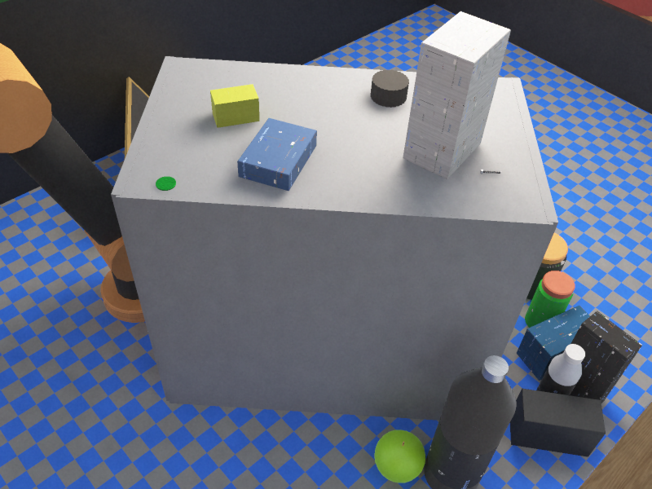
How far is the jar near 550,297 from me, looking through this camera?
116.8 cm

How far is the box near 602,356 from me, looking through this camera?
104.8 cm

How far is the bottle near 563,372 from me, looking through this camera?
105.3 cm

